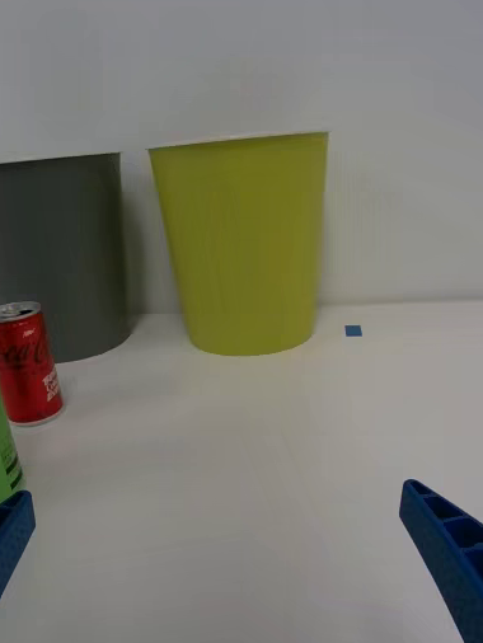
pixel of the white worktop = 245,558
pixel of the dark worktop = no dark worktop visible
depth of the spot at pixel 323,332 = 63 cm
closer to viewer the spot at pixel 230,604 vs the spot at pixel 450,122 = the spot at pixel 230,604
